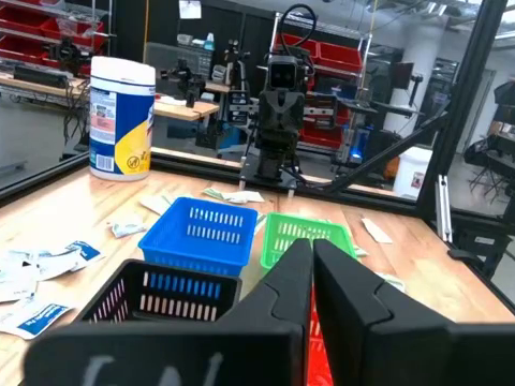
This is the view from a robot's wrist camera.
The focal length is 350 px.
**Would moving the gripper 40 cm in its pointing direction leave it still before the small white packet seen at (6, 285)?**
no

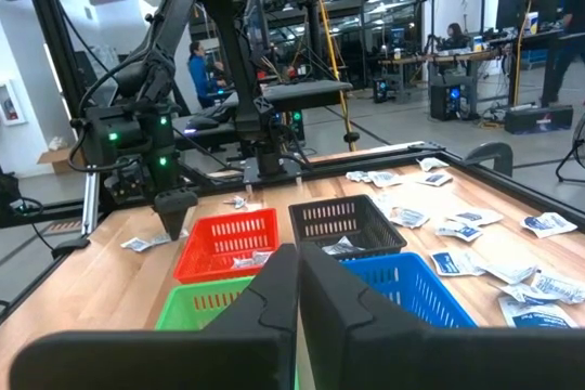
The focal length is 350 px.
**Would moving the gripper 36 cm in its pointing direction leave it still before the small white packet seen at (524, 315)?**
no

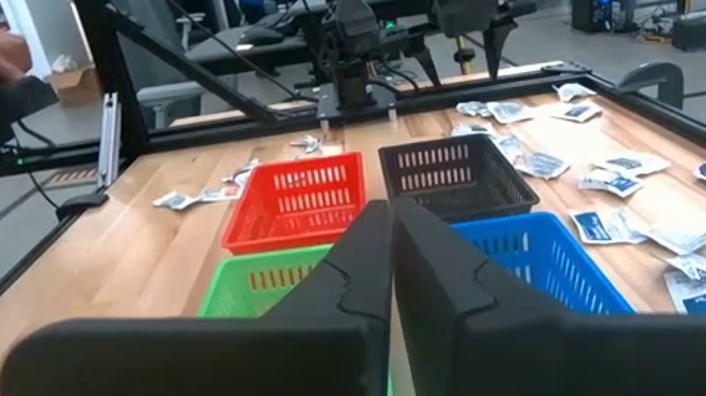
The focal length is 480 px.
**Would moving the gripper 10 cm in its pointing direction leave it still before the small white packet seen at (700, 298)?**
yes

